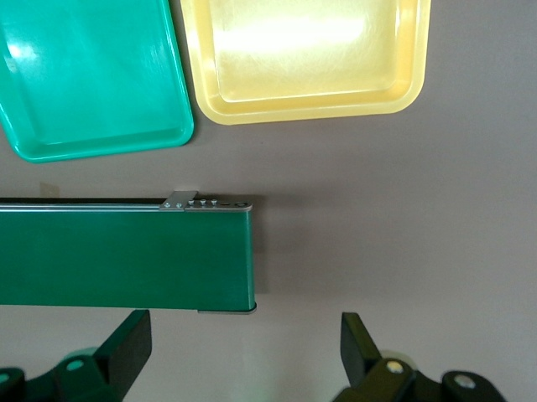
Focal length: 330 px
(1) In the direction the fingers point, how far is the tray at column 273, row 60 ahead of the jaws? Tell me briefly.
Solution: 25.4 cm more.
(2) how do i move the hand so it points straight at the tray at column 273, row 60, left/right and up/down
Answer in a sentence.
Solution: Translate 1.6 cm to the right and 20.4 cm up.
